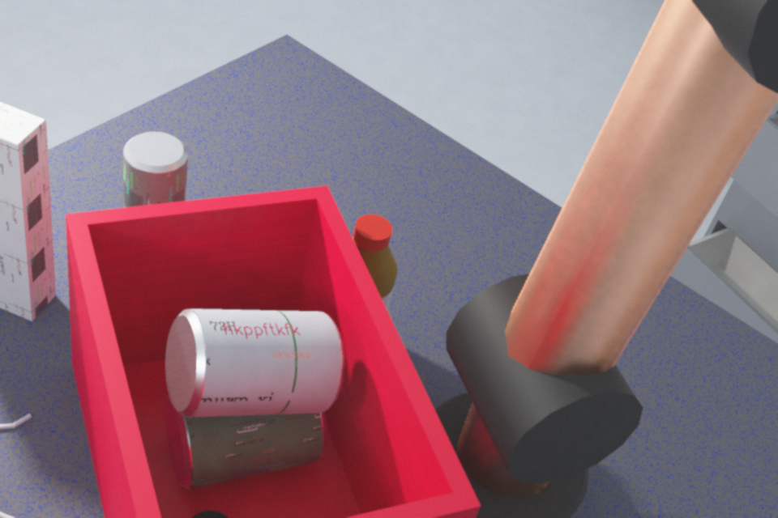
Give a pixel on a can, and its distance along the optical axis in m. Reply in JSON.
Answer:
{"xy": [253, 363], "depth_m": 0.714}

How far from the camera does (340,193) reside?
3.585 ft

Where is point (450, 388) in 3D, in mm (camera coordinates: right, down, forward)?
(55, 114, 933)

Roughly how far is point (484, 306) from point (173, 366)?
225 millimetres

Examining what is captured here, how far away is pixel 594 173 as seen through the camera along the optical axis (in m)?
0.641

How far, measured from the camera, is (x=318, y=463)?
848 mm

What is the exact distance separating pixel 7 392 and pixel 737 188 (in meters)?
1.556

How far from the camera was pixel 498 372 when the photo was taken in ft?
2.433

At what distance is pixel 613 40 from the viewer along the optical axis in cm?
314.2

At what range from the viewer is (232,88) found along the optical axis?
1.186m

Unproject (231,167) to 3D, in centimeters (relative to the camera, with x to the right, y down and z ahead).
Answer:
(-16.3, -9.5, 109.1)

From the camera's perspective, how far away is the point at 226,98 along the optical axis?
1.172 meters

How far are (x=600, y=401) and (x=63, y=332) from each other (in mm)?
460

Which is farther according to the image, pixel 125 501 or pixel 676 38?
pixel 125 501

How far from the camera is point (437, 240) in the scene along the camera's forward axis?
1.067 metres

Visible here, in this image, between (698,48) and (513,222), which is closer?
(698,48)

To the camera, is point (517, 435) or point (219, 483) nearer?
point (517, 435)

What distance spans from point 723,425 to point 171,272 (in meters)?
0.511
